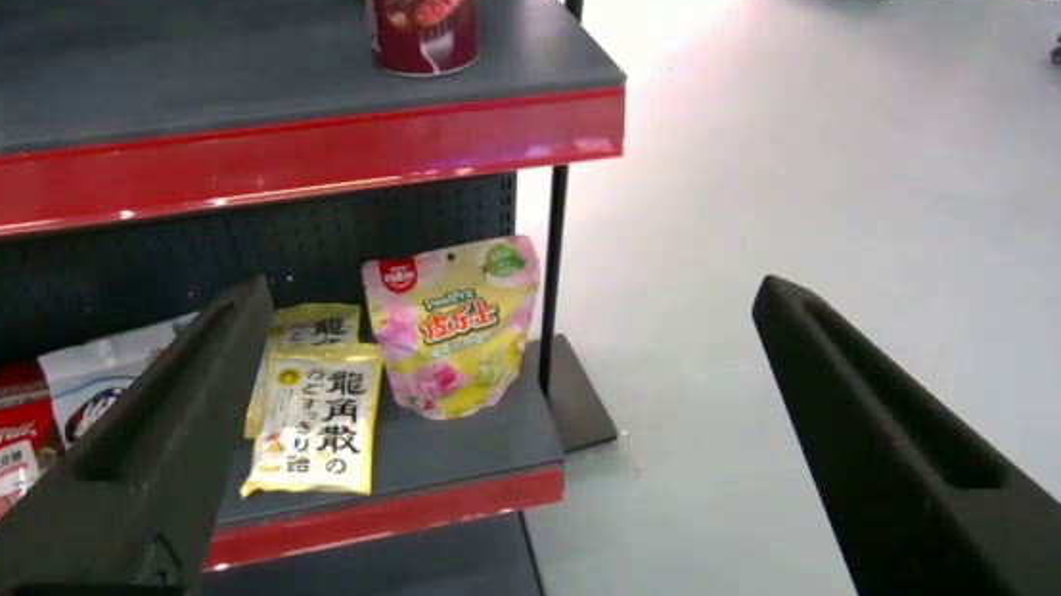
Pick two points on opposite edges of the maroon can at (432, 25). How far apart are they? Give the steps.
Real span ≈ 6.2 cm
Endpoints: (370, 25), (477, 25)
Apparent span = 477 − 370 = 107 px
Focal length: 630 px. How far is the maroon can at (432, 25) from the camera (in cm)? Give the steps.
Depth = focal length × real span / apparent span = 630 × 6.2 / 107 = 36.5 cm
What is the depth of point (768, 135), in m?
2.17
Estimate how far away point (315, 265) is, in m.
0.80
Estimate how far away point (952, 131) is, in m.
2.22
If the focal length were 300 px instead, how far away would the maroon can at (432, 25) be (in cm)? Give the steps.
Depth = focal length × real span / apparent span = 300 × 6.2 / 107 = 17.4 cm
